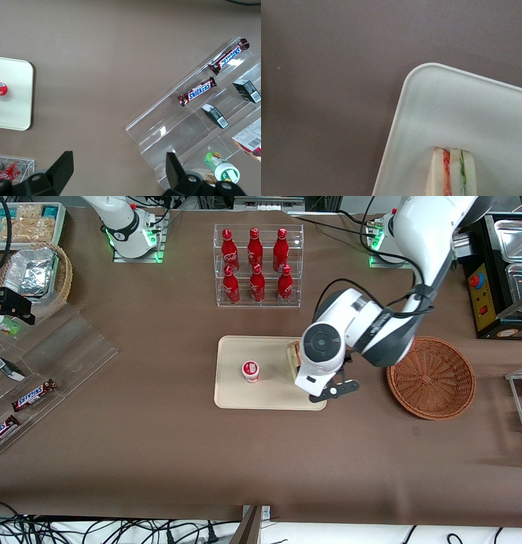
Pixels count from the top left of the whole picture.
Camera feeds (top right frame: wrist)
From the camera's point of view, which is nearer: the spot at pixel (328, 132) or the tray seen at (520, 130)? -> The tray seen at (520, 130)
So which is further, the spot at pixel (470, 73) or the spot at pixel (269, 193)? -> The spot at pixel (269, 193)
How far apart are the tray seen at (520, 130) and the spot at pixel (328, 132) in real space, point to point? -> Around 24.0 cm
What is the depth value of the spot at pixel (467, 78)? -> Around 30.4 cm
